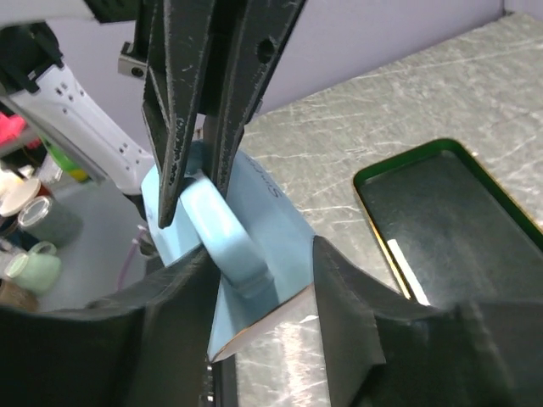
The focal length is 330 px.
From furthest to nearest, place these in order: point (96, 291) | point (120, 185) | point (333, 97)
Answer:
point (333, 97)
point (96, 291)
point (120, 185)

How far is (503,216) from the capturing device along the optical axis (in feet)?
1.475

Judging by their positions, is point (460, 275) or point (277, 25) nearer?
point (277, 25)

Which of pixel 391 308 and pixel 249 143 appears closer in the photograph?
pixel 391 308

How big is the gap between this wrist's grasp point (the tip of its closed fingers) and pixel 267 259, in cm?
0.7

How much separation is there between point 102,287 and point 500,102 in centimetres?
79.3

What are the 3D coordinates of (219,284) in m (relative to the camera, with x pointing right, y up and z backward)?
(-0.024, -0.034, -0.139)

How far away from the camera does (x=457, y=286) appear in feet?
1.366

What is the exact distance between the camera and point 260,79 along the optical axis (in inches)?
5.50

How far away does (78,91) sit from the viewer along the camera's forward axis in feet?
1.398

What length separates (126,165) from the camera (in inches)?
19.23

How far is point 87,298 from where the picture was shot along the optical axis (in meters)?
0.622

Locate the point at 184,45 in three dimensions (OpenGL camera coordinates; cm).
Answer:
(-3.5, 5.9, -12.5)

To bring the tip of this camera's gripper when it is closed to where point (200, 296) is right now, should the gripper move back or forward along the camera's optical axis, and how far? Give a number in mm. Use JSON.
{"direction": "back", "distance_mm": 40}

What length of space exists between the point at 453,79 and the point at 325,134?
10.59 inches

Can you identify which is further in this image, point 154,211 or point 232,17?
point 154,211

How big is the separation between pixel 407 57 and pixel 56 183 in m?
0.974

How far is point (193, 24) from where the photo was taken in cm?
12.4

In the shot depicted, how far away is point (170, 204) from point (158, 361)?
77 millimetres

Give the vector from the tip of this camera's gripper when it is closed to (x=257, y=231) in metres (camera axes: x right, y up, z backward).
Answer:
(-0.004, 0.004, -0.007)

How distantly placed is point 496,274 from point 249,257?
407 millimetres

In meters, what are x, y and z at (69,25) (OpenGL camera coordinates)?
(-0.397, 0.336, -0.627)

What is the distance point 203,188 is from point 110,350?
0.086m

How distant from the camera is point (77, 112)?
16.69 inches

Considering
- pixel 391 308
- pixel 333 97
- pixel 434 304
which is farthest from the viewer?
pixel 333 97

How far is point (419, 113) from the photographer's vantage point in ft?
2.039

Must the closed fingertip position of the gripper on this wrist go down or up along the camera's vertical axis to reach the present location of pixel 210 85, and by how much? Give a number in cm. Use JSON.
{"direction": "up", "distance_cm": 6.7}
